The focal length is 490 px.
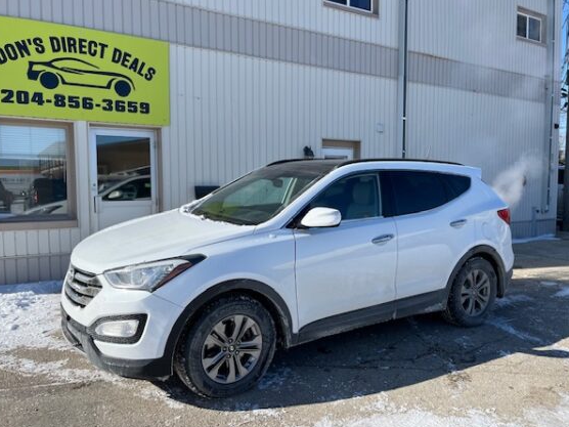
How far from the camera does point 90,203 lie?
727 cm

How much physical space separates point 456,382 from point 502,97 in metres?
10.5

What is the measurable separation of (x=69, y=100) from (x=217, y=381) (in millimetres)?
5170

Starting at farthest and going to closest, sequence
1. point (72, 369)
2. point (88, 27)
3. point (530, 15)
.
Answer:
point (530, 15), point (88, 27), point (72, 369)

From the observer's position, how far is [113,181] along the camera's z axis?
7562 mm

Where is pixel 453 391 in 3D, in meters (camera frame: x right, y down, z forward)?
(1.27, 1.34, 3.70)

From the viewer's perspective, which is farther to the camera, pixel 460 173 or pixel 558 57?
pixel 558 57

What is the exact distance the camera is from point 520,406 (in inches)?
138

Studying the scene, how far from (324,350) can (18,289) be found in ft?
14.0

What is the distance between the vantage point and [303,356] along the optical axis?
433 cm

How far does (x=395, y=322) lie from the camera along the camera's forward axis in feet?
17.4

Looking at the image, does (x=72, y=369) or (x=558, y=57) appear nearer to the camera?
(x=72, y=369)

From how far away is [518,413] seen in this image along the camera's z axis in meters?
3.40

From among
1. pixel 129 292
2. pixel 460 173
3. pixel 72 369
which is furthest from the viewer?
pixel 460 173

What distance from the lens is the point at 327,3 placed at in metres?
9.43

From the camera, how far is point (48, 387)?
12.3 ft

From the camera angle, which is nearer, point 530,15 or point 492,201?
point 492,201

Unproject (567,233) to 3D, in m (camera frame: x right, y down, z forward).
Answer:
(7.94, 0.57, 13.83)

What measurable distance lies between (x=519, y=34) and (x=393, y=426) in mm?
12692

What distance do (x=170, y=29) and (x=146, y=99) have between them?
3.96 ft

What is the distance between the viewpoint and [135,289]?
3.22 meters

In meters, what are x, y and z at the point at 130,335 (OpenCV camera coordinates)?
(-1.00, 0.79, 3.19)

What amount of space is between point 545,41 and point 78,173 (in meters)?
12.6
